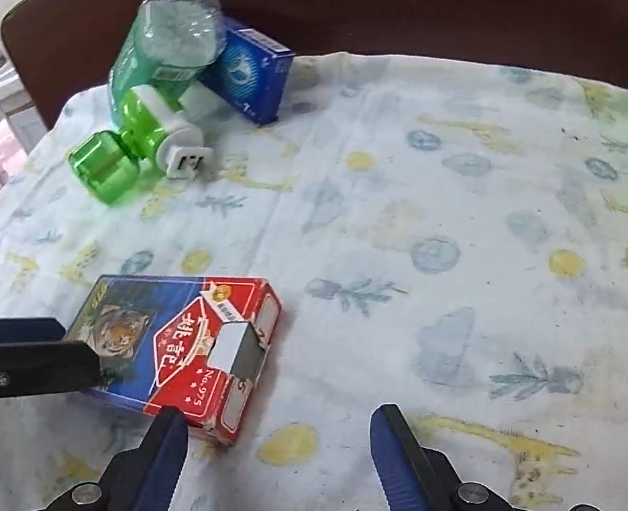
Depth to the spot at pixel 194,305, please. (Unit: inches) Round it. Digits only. 5
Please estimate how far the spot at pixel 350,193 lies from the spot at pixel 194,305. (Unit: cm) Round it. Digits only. 10
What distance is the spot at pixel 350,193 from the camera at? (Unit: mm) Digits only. 197
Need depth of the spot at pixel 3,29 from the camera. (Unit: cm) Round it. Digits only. 32
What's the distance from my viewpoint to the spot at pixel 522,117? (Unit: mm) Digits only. 221
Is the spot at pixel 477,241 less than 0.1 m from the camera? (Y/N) N
